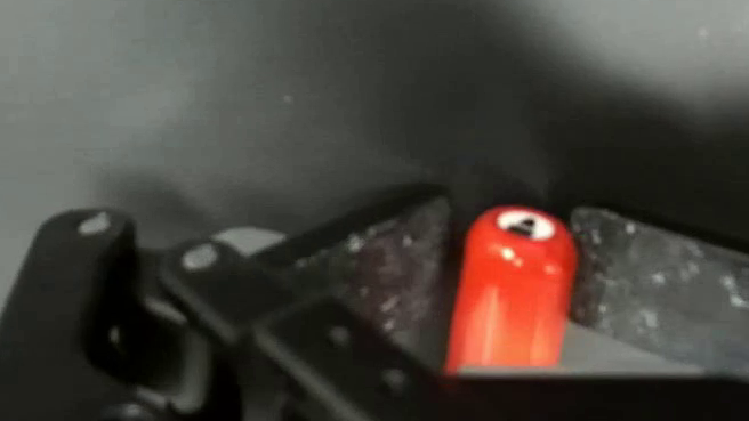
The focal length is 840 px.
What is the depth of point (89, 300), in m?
0.105
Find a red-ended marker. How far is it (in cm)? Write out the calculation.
Location: (514, 296)
Edges: (460, 285), (570, 303)
Apparent span = √((570 - 460)² + (303 - 285)²) = 111 px
Physical span ≈ 1.8 cm
Distance from the camera = focal length × physical span / apparent span = 840 × 1.8 / 111 = 13.6 cm
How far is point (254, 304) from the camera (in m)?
0.105
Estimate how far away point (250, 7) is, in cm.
13.9
